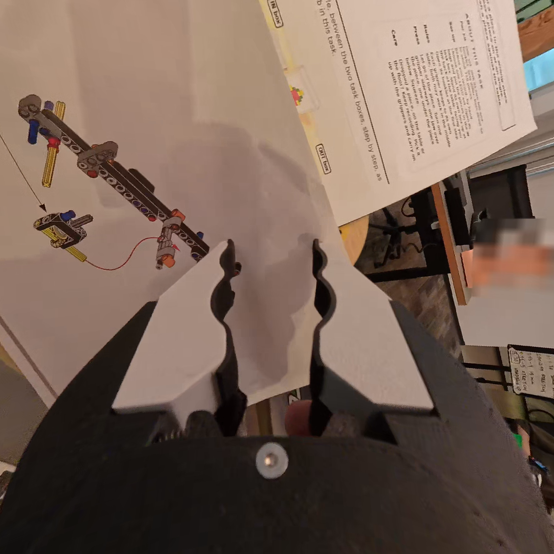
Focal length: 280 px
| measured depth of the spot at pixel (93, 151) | 13.2 cm |
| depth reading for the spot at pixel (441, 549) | 4.2 cm |
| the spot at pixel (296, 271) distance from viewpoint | 15.4 cm |
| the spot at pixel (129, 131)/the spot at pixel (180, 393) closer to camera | The spot at pixel (180, 393) |
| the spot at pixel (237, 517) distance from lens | 4.4 cm |
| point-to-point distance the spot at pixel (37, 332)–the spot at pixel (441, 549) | 18.8 cm |
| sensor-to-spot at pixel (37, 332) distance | 14.9 cm |
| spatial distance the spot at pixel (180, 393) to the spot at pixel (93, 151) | 13.0 cm |
